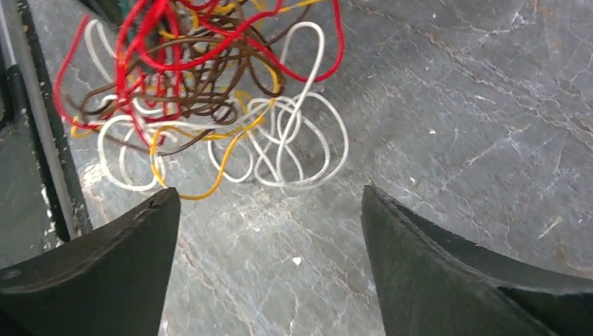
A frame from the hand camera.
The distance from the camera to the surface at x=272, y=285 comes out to 22.6 cm.
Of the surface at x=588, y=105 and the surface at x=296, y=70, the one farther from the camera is the surface at x=296, y=70.
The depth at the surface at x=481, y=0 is 21.0 cm.
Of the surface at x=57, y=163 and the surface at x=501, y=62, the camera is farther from the surface at x=57, y=163.
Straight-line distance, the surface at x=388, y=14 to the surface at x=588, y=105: 10.5 cm.
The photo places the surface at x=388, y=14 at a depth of 22.6 cm.
